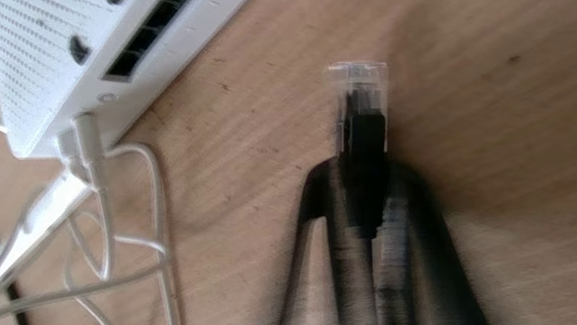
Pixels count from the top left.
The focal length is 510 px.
Is the point at column 46, row 270 further away from the camera than the point at column 149, row 80? Return a boolean.
=> True
Is the point at column 504, row 201 or the router @ column 78, row 14 the nearer one? Reply in plain English.
=> The point at column 504, row 201, it seems.
From this vantage point, how far off is the point at column 122, row 32? No need to be exact. Reply in plain English.
=> Estimated at 16 centimeters.
What's the depth of the point at column 77, row 46 in this frame? No need to be exact. Reply in plain English.
=> The camera is 17 centimeters from the point at column 77, row 46.
how far between the router @ column 78, row 14 and the point at column 46, row 270
No need to be exact. Reply in plain English.
=> Best guess: 20 centimeters.
Distance, the point at column 149, row 80 to the point at column 122, row 32? No need to be exact. Reply in plain English.
=> Looks like 3 centimeters.
What's the 3D distance the point at column 266, row 134 to the point at column 504, row 201? No need to be exact. Reply in plain English.
=> It's about 8 centimeters.
